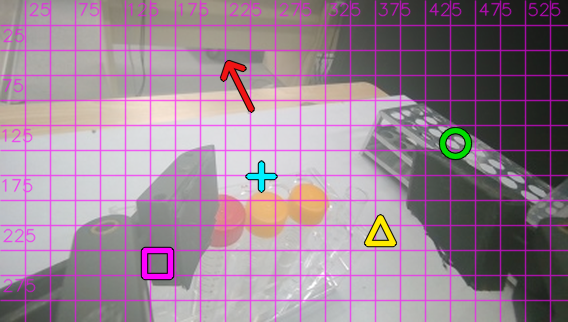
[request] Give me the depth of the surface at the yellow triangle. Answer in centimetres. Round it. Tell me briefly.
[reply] It's roughly 31 centimeters from the lens.
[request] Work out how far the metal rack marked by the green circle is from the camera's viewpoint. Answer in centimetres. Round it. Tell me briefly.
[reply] I'd say 35 centimeters.
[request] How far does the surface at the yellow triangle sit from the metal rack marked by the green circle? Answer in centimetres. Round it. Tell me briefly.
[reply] I'd say 15 centimeters.
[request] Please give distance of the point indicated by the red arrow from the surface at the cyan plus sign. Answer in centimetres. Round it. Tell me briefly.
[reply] That's roughly 212 centimeters.
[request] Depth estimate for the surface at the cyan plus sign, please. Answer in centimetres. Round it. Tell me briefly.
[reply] Close to 34 centimeters.
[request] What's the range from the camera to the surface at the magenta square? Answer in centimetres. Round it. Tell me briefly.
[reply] Around 7 centimeters.
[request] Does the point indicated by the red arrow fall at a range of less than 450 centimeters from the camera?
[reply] Yes
